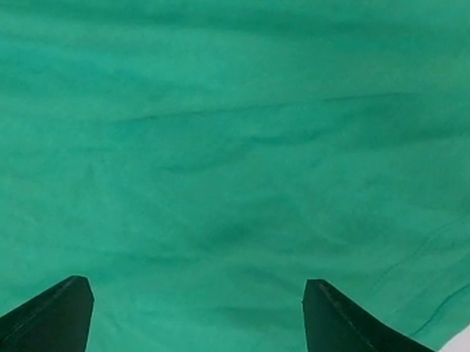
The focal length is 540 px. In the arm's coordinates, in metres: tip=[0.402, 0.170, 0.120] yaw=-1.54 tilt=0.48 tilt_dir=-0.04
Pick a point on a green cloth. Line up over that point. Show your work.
Green cloth: pixel (199, 104)
Going straight down, the gripper lands at: (197, 176)
Gap right in the picture ≈ 0.002 m
Gap up in the picture ≈ 0.033 m
Picture right, in the arm's axes = (cos(yaw), sin(yaw)) = (cos(-1.54), sin(-1.54)) = (0.031, -1.000)
Picture up, in the arm's axes = (-sin(yaw), cos(yaw)) = (1.000, 0.031)
Move = gap right · picture right + gap up · picture up = 0.002 · (0.031, -1.000) + 0.033 · (1.000, 0.031) = (0.033, -0.001) m
Target = tip + move = (0.402, 0.170) + (0.033, -0.001) = (0.435, 0.169) m
Length of the move = √(0.033² + (-0.001)²) = 0.033 m
Lined up already (within 0.02 m)? 0.033 ≥ 0.02, so no
